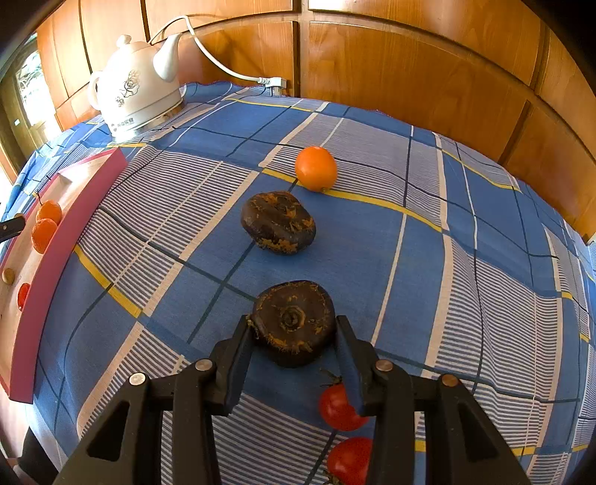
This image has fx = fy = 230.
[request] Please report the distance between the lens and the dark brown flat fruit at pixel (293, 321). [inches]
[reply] 4.1 in.
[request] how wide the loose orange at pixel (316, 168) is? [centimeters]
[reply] 3.3 cm.
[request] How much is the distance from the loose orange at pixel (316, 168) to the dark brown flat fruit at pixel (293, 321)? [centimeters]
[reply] 11.6 cm.
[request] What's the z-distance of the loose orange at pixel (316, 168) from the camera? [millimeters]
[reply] 164 mm.
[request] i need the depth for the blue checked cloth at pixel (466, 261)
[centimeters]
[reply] 14.5 cm.
